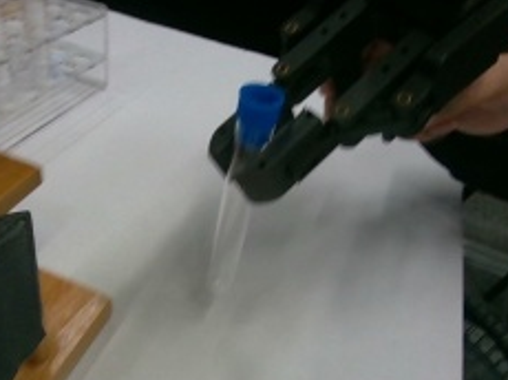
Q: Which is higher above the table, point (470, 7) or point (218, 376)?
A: point (470, 7)
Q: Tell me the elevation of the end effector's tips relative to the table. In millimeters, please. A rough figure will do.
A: 136 mm
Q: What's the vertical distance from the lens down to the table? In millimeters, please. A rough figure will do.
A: 214 mm
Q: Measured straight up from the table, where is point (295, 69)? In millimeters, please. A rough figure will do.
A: 135 mm
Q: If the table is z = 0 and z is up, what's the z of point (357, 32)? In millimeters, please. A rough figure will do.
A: 148 mm
